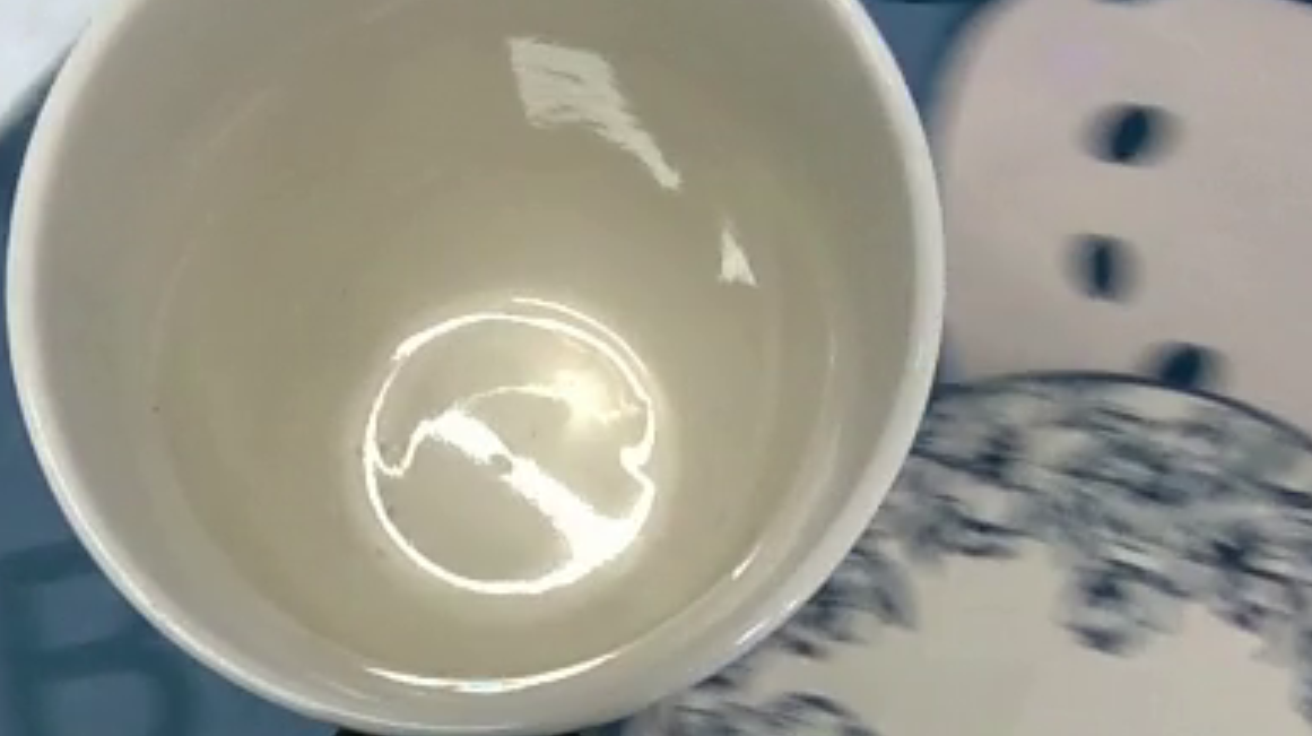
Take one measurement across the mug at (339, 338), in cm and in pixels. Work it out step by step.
Actual size ~ 7.6 cm
Edge pixels: (27, 146), (786, 615)
Apparent size = sqrt((786 - 27)**2 + (615 - 146)**2) = 892 px
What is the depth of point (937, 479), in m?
0.31
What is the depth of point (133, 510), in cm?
11.9
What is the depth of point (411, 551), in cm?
15.9
